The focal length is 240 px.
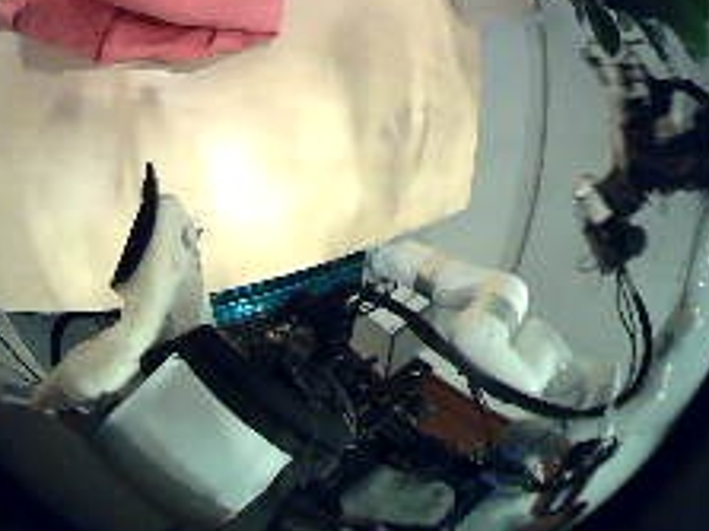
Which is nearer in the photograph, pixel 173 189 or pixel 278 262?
pixel 173 189

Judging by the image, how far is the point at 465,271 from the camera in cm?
42.7

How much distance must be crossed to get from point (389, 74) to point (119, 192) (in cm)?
42.5

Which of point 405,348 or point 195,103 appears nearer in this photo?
point 195,103

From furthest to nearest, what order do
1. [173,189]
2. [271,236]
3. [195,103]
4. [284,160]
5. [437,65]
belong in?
1. [437,65]
2. [271,236]
3. [284,160]
4. [173,189]
5. [195,103]

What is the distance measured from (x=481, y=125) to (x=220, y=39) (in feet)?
3.818

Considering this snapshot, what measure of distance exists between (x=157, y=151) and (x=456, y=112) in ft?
2.043

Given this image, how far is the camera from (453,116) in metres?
0.490

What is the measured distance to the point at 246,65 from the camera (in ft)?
0.591

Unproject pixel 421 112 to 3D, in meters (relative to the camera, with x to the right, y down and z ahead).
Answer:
(0.144, -0.287, 0.406)

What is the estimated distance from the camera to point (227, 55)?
158 mm

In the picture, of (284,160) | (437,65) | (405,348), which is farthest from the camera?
(405,348)

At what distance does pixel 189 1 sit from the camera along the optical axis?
72 mm

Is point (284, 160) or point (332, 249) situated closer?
point (284, 160)

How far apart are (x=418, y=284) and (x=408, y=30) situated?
1.594 feet

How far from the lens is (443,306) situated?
0.453 metres

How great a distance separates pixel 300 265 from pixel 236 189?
162 millimetres

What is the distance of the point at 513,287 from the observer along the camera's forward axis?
369 millimetres

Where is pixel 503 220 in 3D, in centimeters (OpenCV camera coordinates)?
(72.4, -15.6, 108.1)

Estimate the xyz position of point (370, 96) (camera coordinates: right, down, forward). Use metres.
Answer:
(0.032, -0.254, 0.310)

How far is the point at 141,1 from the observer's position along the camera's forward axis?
1.91 inches

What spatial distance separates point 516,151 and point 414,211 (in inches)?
30.68

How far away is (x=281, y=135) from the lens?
25.4cm
